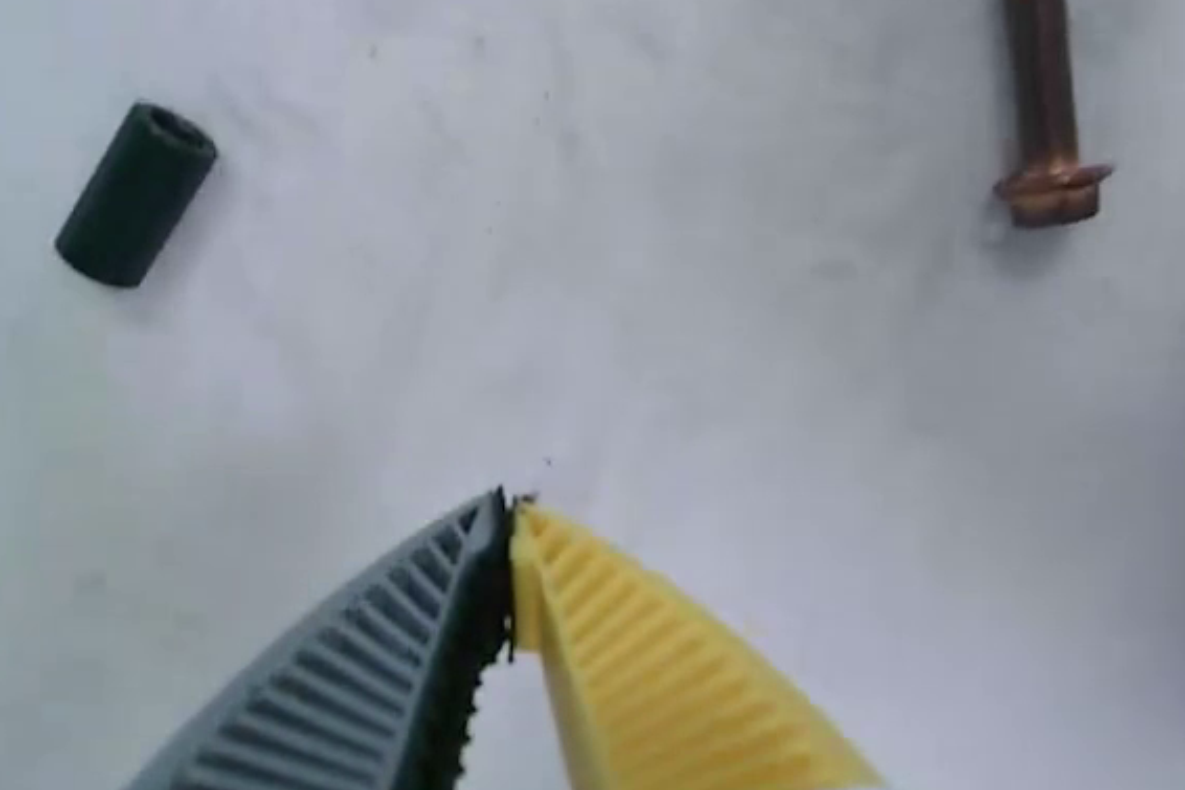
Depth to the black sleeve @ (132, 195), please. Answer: 20.7 cm.
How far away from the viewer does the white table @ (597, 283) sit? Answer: 21.3 cm.
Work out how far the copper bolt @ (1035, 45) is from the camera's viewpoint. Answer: 18.2 cm.
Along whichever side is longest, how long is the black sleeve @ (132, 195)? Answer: 4.2 cm.
